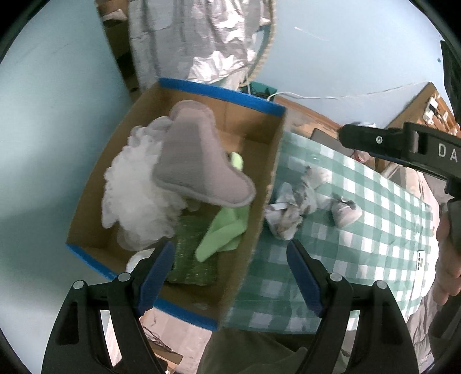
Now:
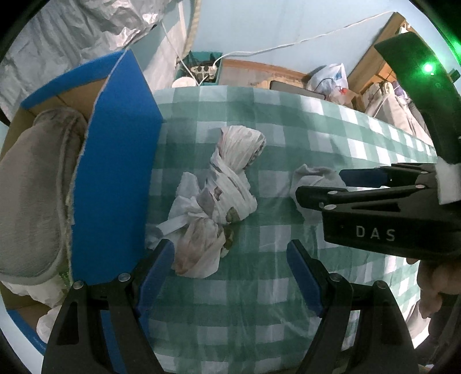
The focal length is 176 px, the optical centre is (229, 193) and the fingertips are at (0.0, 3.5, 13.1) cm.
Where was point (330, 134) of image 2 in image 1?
[355, 182]
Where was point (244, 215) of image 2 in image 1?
[310, 212]
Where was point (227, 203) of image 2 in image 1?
[308, 202]
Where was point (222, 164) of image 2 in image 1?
[308, 183]
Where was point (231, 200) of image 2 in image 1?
[309, 201]
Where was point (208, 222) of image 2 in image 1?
[297, 209]
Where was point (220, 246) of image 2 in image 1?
[296, 226]
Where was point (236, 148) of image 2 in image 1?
[316, 178]
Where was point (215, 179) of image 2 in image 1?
[304, 189]
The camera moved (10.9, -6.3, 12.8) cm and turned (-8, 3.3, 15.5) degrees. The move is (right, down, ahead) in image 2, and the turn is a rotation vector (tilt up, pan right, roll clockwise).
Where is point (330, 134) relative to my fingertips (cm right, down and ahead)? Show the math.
Match in image 1: (355, 182)
Lens distortion: too large to triangulate
Depth by eye ≈ 20.3 cm
Right of the camera ≈ 13.9 cm
Down from the camera ≈ -8.0 cm
From the fingertips = (right, down, depth) - fingertips = (13.9, -8.0, 20.3) - (0.0, 3.5, 13.1) = (13.9, -11.5, 7.2) cm
Would closing now pinch that exact spot? no
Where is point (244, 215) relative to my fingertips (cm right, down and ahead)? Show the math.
Match in image 1: (310, 212)
Lens distortion: too large to triangulate
Depth by eye ≈ 15.7 cm
Right of the camera = (x - centre x) * depth / focal length = (244 - 229) * 15.7 / 176 = 1.3 cm
Down from the camera = (y - centre y) * depth / focal length = (215 - 193) * 15.7 / 176 = 2.0 cm
From the fingertips = (right, down, depth) - fingertips = (1.3, 2.0, 15.7) - (0.0, 3.5, 13.1) = (1.3, -1.5, 2.6) cm
Would closing now pinch that exact spot? no
